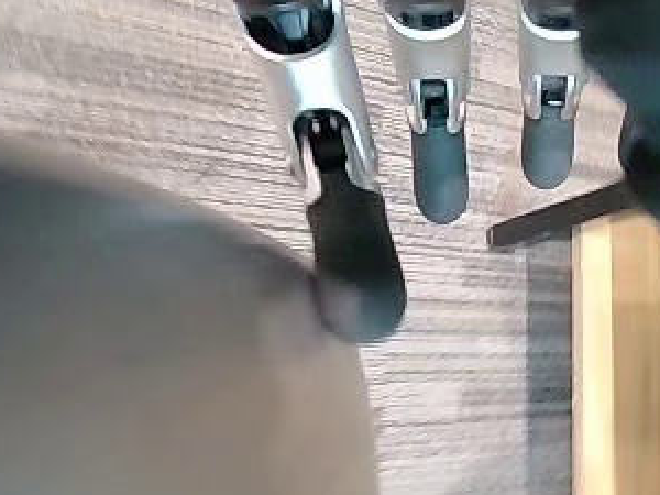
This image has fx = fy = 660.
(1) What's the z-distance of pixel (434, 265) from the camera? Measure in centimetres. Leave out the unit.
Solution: 55.3
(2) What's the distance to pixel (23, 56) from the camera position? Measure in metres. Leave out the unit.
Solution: 0.484
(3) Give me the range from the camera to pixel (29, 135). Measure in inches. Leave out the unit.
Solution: 18.8
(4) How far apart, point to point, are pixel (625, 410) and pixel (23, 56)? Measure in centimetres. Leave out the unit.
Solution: 48.1
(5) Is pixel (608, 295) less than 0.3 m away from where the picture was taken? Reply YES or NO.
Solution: NO
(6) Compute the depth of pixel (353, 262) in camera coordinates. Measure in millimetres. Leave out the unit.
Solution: 130
